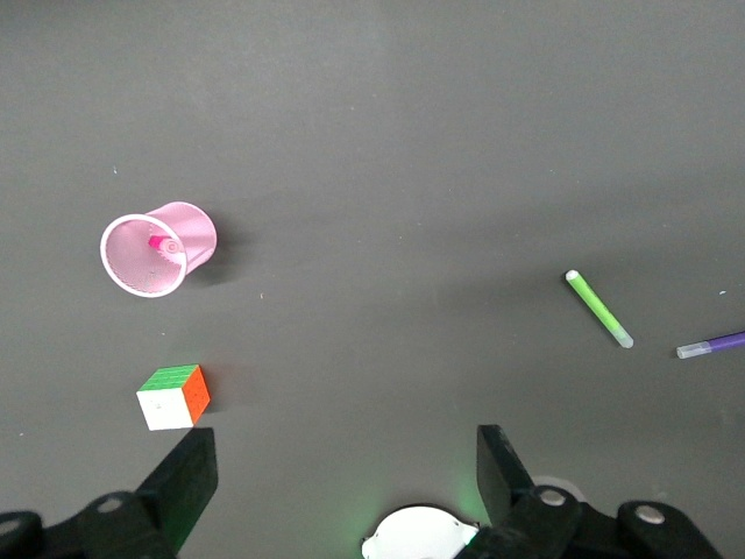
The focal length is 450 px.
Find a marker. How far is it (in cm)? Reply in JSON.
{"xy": [575, 278], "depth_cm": 54.2}
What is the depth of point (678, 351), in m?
0.583
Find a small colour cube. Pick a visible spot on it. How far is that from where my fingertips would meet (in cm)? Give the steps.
Where the fingertips would meet: pixel (347, 455), depth ≈ 16.4 cm
Small colour cube: pixel (175, 396), depth ≈ 57.0 cm
Ahead = object depth - fingertip depth = 57.0 - 16.4 = 40.6 cm
Right of the fingertips ≈ -24.5 cm
Down from the fingertips ≈ 8.0 cm
Total distance = √(ahead² + right² + down²) = √(40.6² + (-24.5)² + 8.0²) = 48.1 cm
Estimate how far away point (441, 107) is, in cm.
49.3
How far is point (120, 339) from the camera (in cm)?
60.8
